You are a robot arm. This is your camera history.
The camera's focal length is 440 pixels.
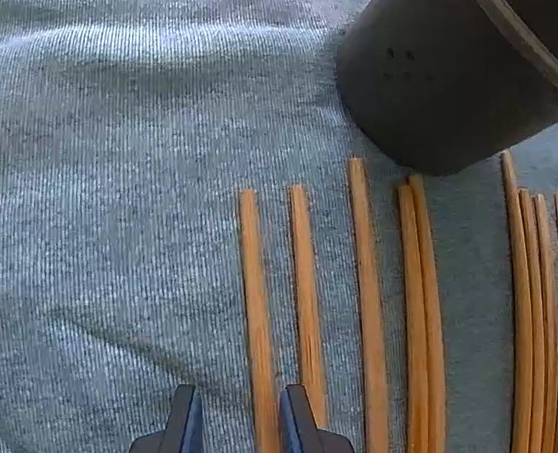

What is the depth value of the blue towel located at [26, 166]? 123 millimetres
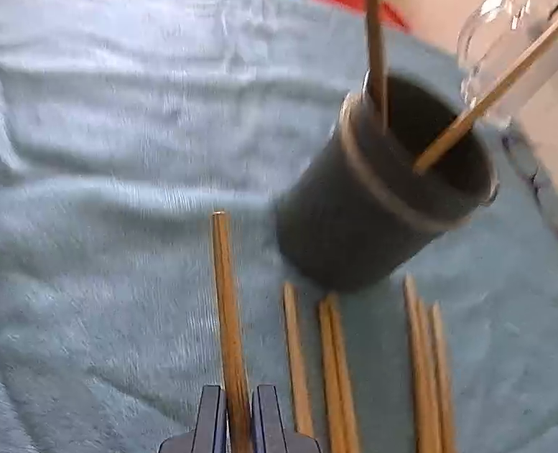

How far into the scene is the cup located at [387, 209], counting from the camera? 188 millimetres
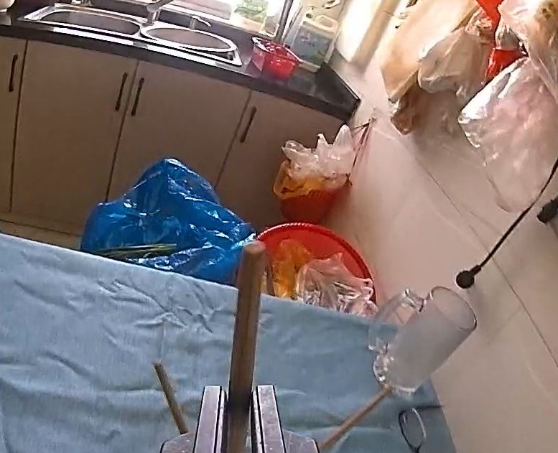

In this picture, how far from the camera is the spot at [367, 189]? 1245 millimetres
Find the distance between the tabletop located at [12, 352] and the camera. 391 millimetres
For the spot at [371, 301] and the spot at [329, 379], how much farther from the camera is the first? 423 millimetres
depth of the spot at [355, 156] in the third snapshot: 1334 millimetres
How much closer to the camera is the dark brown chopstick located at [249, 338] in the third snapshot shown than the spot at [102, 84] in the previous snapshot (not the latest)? 142 millimetres
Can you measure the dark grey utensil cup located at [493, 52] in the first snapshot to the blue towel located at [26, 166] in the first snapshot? 140 millimetres
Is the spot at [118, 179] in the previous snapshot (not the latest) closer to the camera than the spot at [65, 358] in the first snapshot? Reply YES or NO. NO
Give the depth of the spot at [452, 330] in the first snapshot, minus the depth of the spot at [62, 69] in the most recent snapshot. -1043 millimetres
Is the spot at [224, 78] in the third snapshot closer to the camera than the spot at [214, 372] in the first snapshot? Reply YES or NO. NO
